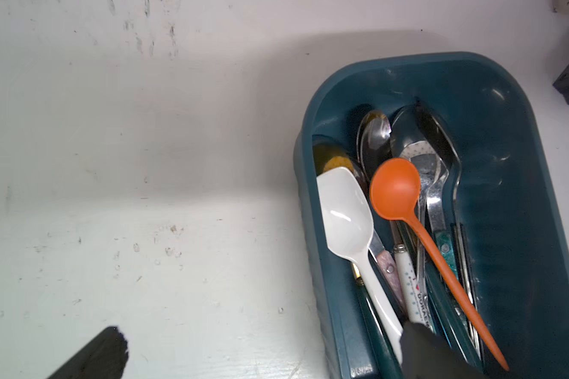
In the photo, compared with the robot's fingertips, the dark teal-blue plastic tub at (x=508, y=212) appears higher.
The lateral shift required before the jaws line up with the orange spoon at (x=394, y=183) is 9.3 centimeters right.
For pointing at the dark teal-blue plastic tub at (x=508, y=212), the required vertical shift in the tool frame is down.
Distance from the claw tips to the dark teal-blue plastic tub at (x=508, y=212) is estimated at 21.6 centimeters.
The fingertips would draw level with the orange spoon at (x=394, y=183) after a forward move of 12.2 centimeters.
